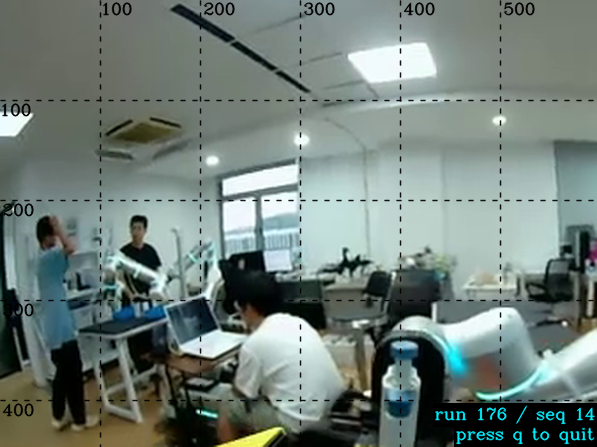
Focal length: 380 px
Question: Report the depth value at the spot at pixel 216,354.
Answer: approximately 1.80 metres

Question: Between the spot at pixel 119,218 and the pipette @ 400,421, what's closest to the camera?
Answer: the pipette @ 400,421

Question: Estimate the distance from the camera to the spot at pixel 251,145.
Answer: approximately 4.77 metres

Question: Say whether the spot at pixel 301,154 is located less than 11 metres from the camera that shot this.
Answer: yes

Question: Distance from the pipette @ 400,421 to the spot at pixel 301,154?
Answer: approximately 5.44 metres

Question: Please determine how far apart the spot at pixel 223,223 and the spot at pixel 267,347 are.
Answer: approximately 5.07 metres

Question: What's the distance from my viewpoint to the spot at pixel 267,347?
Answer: approximately 1.55 metres

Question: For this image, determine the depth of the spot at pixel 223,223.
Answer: approximately 6.45 metres

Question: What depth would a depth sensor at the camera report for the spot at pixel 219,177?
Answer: approximately 6.57 metres

